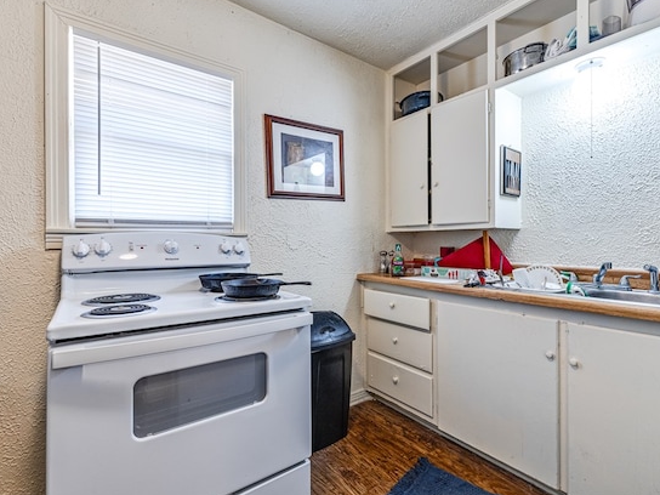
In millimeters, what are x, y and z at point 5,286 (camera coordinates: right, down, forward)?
(-1214, 147, 1277)

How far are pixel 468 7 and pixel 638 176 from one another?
122 centimetres

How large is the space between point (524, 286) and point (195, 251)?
1.61 m

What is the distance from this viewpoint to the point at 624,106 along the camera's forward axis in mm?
1624

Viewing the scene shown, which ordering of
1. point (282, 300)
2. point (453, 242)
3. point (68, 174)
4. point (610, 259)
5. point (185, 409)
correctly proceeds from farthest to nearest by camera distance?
point (453, 242) > point (610, 259) > point (68, 174) > point (282, 300) > point (185, 409)

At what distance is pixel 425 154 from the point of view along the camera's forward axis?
87.1 inches

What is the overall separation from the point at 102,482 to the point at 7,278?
0.90 m

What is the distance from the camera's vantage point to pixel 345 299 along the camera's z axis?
2277 millimetres

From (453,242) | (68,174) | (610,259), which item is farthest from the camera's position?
(453,242)

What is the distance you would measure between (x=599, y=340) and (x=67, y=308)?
5.89 ft

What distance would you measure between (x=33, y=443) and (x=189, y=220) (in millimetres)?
1061

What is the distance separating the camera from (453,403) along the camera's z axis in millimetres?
1730

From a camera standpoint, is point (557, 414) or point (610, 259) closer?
point (557, 414)

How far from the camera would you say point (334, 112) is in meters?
2.22

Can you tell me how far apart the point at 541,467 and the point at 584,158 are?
1.50 m

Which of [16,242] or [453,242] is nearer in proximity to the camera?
[16,242]

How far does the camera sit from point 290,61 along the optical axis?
2025 millimetres

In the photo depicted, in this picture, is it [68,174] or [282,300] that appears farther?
[68,174]

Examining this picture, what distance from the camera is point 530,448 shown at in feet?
4.66

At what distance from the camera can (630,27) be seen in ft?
4.61

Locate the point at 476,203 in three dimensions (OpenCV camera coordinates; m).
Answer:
(0.84, -0.26, 1.94)

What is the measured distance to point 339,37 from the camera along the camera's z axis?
2090 mm

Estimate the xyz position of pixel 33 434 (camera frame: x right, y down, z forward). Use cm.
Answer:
(-113, 71, 131)
